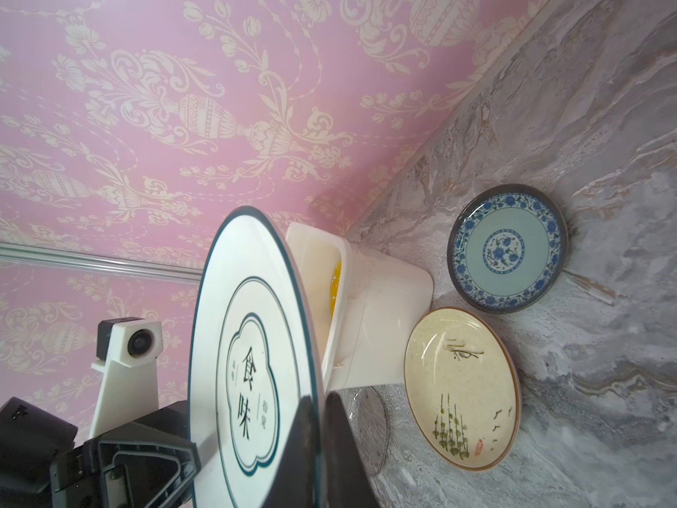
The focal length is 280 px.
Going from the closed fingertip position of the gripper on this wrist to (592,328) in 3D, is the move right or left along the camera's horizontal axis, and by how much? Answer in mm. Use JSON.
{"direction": "right", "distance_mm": 250}

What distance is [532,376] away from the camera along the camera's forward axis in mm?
333

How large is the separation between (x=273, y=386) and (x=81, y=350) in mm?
916

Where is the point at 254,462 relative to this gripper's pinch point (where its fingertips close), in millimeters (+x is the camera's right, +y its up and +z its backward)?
(-35, -50, -49)

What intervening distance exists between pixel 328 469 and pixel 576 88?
438 mm

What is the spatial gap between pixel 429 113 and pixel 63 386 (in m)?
1.04

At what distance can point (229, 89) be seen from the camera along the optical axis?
0.44 m

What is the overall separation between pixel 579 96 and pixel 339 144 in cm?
34.9

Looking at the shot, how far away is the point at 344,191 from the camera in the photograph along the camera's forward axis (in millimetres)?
677

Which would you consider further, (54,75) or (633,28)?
(54,75)

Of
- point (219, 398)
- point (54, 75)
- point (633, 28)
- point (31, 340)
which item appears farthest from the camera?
point (31, 340)

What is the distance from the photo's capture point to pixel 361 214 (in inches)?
29.85

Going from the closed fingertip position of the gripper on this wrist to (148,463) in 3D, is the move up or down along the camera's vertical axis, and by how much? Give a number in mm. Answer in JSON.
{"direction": "down", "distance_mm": 88}

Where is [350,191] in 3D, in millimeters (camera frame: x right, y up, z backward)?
(28, 140, -675)

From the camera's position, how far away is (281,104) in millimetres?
474

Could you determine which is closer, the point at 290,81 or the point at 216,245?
the point at 216,245

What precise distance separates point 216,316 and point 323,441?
14.5 cm

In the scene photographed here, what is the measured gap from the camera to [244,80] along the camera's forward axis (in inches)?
17.10

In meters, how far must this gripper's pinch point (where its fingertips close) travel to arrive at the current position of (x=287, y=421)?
0.04

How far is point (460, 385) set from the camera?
0.40 m

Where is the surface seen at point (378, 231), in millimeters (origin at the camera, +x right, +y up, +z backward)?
(88, 49, -646)

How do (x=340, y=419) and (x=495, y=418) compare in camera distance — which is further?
(x=495, y=418)

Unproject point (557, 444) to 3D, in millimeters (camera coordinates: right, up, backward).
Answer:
(217, -177, -305)

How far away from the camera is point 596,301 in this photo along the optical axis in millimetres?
294

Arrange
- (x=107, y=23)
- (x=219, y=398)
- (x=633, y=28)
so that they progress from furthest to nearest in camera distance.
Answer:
(x=107, y=23), (x=633, y=28), (x=219, y=398)

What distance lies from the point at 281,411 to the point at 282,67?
1.479 feet

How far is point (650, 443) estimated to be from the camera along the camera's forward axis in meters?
0.25
